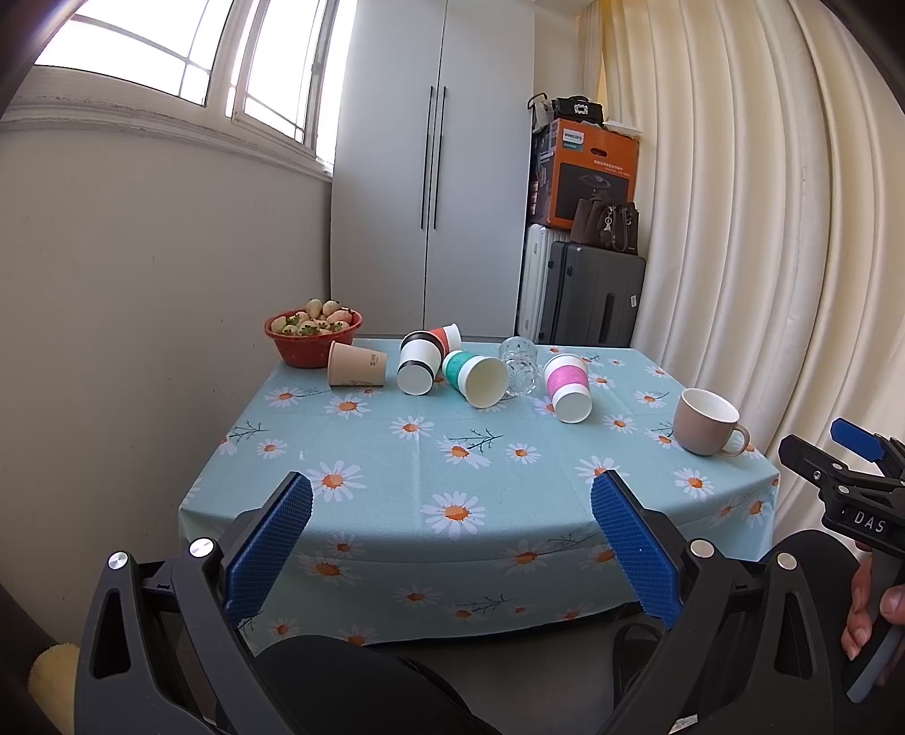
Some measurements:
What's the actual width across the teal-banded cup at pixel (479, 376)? About 6.7 cm.
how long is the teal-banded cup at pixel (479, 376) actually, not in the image Estimated 10.2 cm.
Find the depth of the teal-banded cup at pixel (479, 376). Its depth is about 48.6 cm.
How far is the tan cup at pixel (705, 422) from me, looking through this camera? Somewhere near 37.4 cm.
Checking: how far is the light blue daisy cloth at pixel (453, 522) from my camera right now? About 30.5 cm.
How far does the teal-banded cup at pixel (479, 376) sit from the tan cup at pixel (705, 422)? It's about 32.4 cm.
